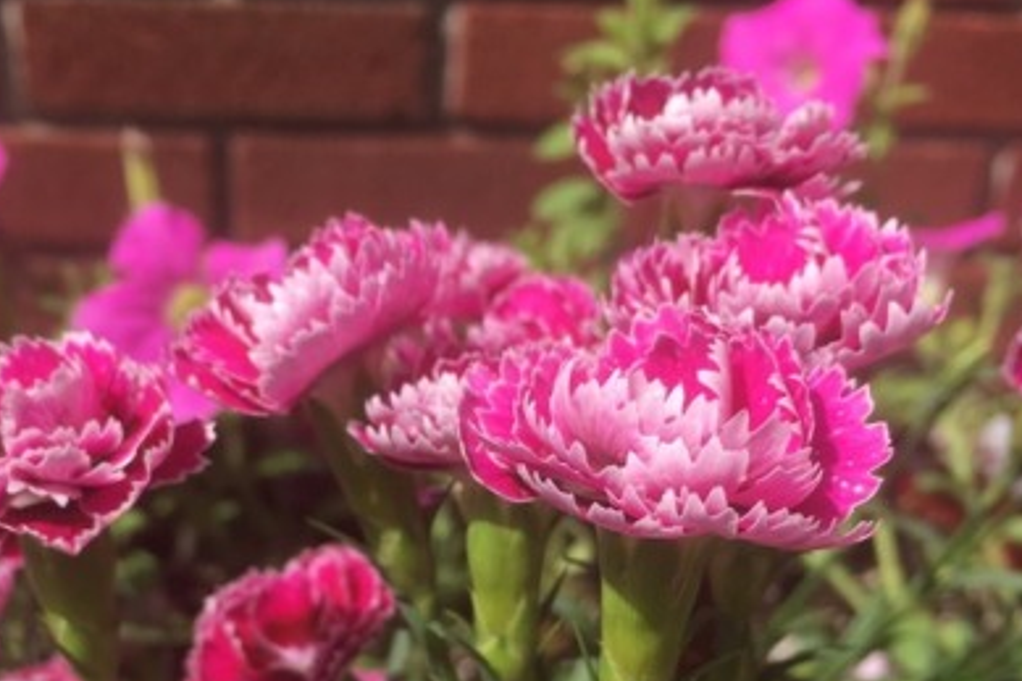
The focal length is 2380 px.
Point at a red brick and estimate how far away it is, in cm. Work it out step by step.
Location: (224, 59)
Edge pixels: (30, 53), (424, 64)
Size in pixels = √((424 - 30)² + (64 - 53)²) = 394 px
Actual size ≈ 19.7 cm
Depth = focal length · actual size / size in pixels = 2380 · 19.7 / 394 = 119.0 cm
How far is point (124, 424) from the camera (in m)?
0.73
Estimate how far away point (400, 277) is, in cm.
71.7
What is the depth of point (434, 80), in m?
1.21
